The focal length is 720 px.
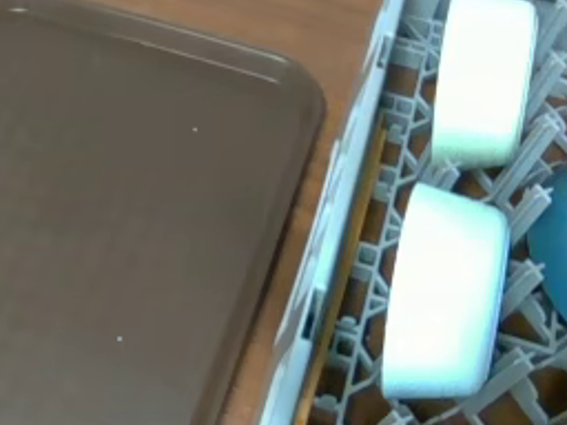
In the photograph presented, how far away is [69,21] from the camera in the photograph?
22.52 inches

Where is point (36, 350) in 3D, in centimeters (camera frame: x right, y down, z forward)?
(-15.3, 8.5, 42.3)

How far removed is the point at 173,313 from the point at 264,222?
9.2cm

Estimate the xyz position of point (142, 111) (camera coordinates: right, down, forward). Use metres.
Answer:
(-0.106, -0.075, 0.535)

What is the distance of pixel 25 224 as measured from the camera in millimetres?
469

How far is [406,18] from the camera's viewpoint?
59.6 centimetres

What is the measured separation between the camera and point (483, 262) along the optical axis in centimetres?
35.4

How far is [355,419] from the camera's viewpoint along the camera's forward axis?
0.43 meters

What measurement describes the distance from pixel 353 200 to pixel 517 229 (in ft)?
0.34

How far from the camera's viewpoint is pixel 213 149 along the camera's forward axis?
52.5cm

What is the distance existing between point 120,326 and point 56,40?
0.829 feet

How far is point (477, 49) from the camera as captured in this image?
436 millimetres

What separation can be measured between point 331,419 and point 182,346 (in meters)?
0.10

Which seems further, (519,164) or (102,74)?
(102,74)

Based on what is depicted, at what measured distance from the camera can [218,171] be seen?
0.52 meters

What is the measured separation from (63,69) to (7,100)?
50mm

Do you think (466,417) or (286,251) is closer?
(466,417)

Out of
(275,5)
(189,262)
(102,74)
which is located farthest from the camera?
(275,5)

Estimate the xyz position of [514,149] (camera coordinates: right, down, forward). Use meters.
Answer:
(0.134, -0.036, 0.458)

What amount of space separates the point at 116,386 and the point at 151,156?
174 millimetres

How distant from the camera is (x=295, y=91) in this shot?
562 mm

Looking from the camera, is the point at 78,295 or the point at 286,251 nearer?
the point at 78,295

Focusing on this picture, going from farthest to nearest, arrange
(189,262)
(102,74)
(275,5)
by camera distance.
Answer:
(275,5) > (102,74) > (189,262)
